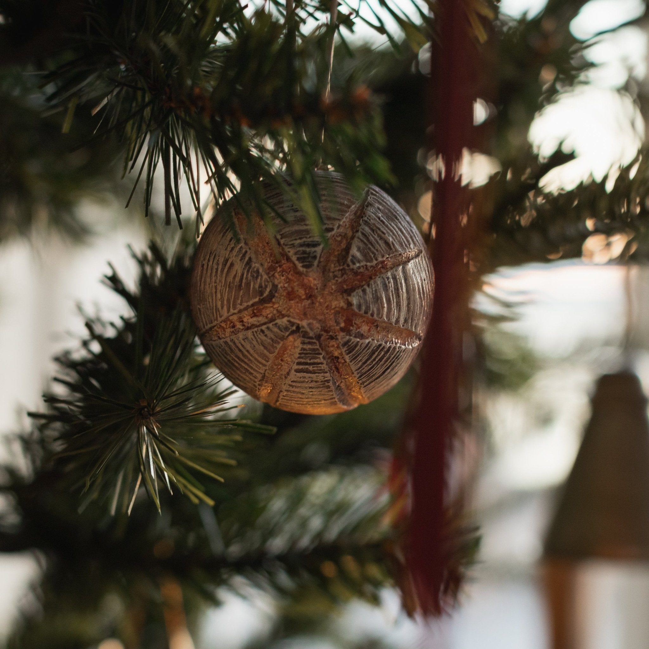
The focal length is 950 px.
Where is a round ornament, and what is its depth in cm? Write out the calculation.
Pixel: (314, 298)
Endpoints: (195, 320), (431, 279)
Span in pixels = √((431 - 195)² + (320 - 279)²) = 240 px
Physical span ≈ 7.4 cm
Distance = focal length × physical span / span in pixels = 950 × 7.4 / 240 = 29.3 cm
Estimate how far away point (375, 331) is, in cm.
29.5
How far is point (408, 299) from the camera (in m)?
0.30
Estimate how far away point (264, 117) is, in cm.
27.0
